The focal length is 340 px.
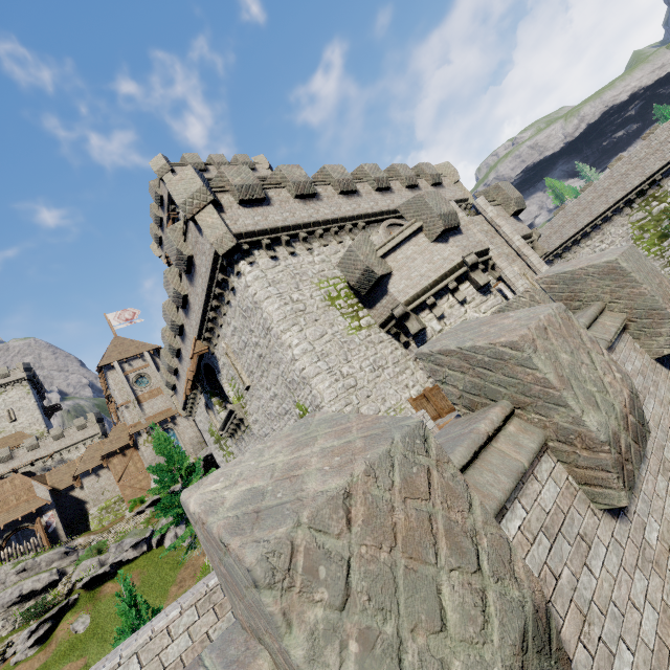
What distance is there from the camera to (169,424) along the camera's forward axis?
39.2 metres

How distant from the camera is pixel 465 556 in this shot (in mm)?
1883

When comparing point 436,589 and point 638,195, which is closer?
point 436,589

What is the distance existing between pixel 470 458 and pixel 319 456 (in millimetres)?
1518

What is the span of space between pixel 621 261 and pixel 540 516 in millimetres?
4968

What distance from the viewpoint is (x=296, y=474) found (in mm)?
2090

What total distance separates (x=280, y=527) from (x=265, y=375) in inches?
539

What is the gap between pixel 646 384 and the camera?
200 inches

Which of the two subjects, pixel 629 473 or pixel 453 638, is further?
pixel 629 473

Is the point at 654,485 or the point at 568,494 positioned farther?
the point at 654,485

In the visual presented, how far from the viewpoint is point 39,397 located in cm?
5941

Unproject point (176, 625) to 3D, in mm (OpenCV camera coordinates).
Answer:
(-2136, 3913, 4512)

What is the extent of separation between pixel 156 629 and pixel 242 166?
15707 millimetres

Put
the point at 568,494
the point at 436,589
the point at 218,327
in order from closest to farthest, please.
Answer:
the point at 436,589 < the point at 568,494 < the point at 218,327

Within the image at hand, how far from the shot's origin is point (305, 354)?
12539mm

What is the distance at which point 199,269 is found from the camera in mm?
15516

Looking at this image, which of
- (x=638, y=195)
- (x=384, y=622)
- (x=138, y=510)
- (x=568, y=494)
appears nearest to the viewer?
(x=384, y=622)

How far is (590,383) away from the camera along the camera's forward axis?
3.39m

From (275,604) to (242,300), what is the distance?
13.6 meters

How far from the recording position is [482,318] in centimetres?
476

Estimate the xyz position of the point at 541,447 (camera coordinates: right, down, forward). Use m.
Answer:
(2.02, 1.10, 3.28)

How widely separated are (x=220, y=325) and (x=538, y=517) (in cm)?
1565

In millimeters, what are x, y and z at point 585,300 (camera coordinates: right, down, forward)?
(4622, -627, 6176)
